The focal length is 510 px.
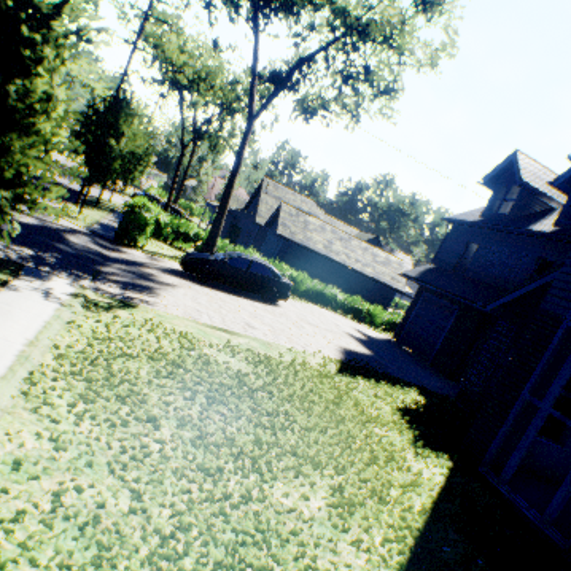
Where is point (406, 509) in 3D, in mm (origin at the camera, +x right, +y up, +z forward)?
(1924, -3597, 7867)

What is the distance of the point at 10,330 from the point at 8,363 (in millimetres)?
1438

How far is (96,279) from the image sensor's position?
15.6 m

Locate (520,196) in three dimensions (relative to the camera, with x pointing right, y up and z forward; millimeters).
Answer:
(10531, 3880, 23587)

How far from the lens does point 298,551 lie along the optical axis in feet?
19.9

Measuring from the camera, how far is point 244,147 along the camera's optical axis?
29.0m

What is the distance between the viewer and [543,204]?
23916mm

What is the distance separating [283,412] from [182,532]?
467 centimetres

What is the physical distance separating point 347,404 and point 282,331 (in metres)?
5.53

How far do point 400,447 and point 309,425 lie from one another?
2.21 m

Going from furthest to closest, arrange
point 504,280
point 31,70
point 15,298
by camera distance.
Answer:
point 504,280, point 15,298, point 31,70

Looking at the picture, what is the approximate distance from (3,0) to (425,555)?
10.2 m

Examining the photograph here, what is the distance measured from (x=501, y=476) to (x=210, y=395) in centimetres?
596

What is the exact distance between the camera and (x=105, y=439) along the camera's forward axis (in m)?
7.02

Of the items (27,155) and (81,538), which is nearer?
(81,538)

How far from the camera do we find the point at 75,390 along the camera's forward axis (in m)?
7.97

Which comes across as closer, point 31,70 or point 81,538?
point 81,538

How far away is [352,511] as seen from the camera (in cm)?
718

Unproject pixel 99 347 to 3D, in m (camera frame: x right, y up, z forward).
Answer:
(-3.80, -1.29, 10.21)

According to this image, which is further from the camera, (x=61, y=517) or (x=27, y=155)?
(x=27, y=155)

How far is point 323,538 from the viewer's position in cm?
650

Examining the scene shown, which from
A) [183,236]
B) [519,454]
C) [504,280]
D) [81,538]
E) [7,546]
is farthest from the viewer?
[183,236]

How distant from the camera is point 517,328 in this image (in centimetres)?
1631
